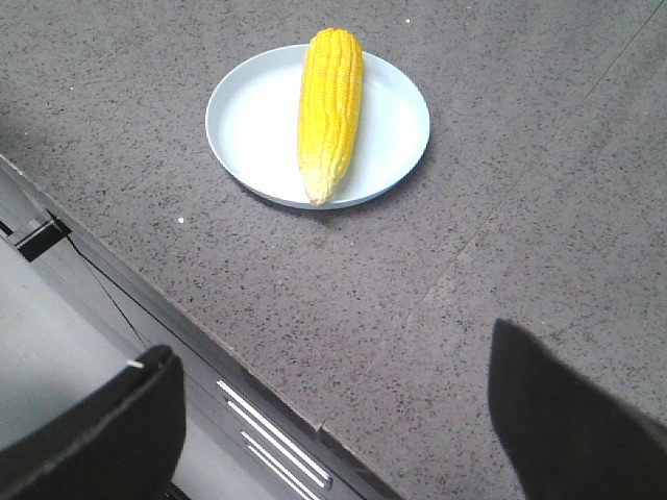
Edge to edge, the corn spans 4.9 cm.
